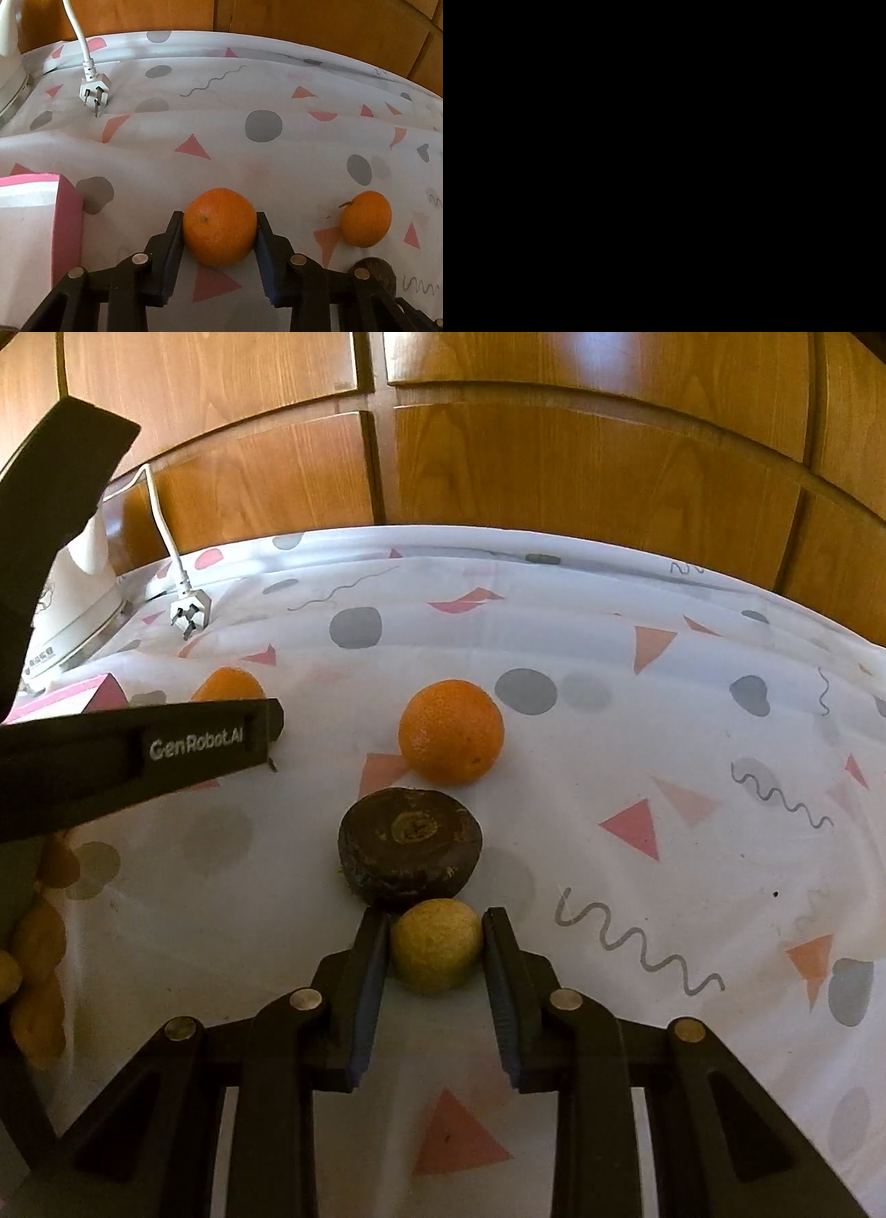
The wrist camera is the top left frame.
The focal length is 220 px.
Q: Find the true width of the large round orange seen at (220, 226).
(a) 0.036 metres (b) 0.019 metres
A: a
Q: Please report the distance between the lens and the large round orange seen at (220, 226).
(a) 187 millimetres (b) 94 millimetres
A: b
